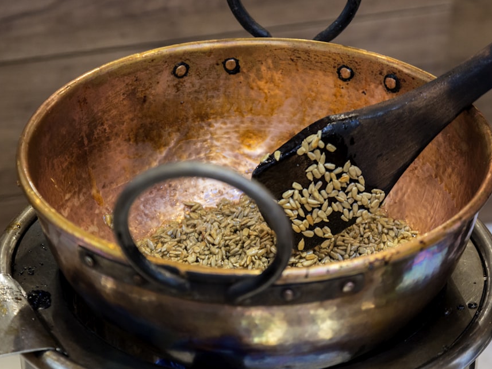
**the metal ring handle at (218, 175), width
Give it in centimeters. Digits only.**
8.8

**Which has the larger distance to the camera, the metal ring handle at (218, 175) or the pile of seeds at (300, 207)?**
pile of seeds

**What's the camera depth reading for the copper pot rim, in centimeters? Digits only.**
50.1

